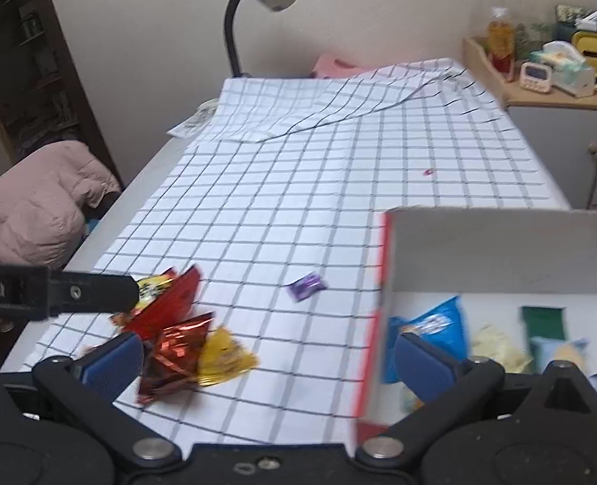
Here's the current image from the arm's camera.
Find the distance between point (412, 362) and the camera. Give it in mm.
111mm
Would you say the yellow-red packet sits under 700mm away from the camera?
yep
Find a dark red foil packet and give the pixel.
(173, 354)
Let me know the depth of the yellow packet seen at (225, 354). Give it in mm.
362mm
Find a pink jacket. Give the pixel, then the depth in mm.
(36, 208), 943mm
